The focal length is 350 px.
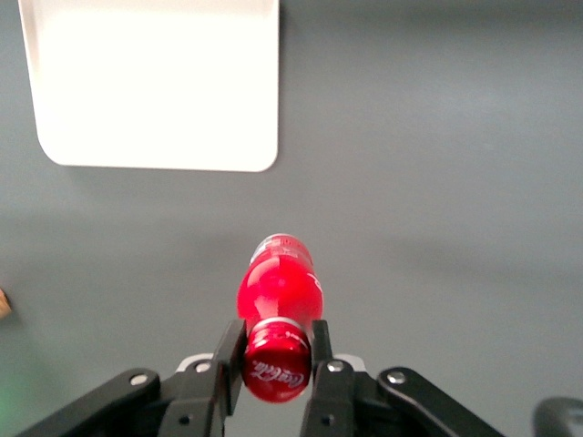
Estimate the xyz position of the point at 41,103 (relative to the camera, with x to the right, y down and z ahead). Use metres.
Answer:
(-0.394, -0.179, 0.538)

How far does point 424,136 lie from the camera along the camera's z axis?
508 mm

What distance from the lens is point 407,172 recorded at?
0.523m

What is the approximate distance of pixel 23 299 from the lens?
62.0cm

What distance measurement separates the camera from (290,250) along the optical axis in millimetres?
216

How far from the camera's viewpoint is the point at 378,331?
586mm

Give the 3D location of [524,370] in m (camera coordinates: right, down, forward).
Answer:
(0.383, 0.256, 0.583)

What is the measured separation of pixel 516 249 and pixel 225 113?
1.617 ft

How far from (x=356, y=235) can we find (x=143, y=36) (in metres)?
0.432

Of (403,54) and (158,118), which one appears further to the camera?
(158,118)

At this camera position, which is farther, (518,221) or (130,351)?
(130,351)

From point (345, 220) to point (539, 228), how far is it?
295mm

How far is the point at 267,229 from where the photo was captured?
1.837ft

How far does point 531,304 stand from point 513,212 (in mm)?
159

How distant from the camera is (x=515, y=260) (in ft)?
1.785

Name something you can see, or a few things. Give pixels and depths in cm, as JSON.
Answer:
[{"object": "coke bottle", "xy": [277, 286], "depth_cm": 17.5}]

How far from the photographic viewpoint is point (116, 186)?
561 millimetres

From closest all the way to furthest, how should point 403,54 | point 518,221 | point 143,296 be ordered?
point 403,54, point 518,221, point 143,296
